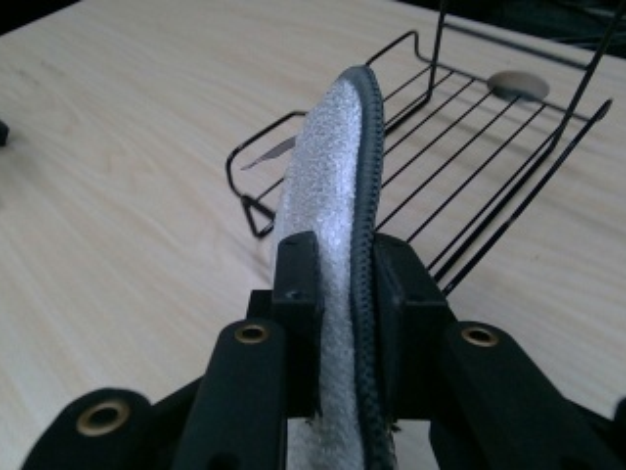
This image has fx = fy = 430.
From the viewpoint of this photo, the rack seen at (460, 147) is 31.7 centimeters away.
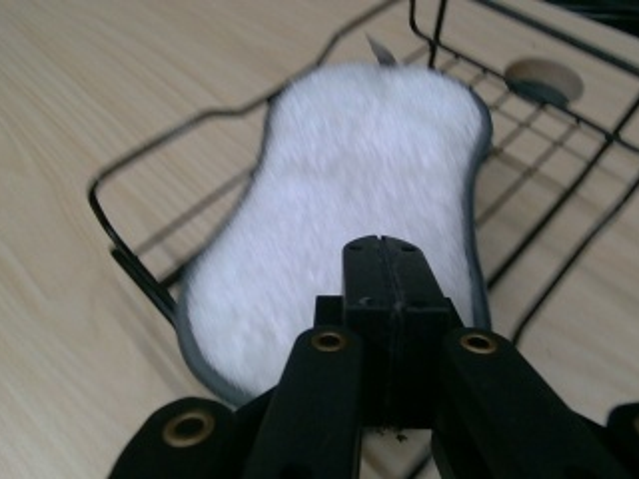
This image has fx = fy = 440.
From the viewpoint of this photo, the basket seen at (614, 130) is 19.4 centimeters away.
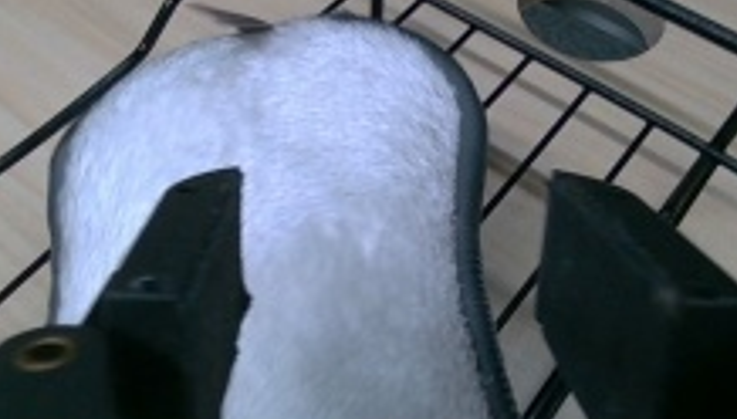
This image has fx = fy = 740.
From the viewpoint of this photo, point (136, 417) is 7.1 centimeters away.
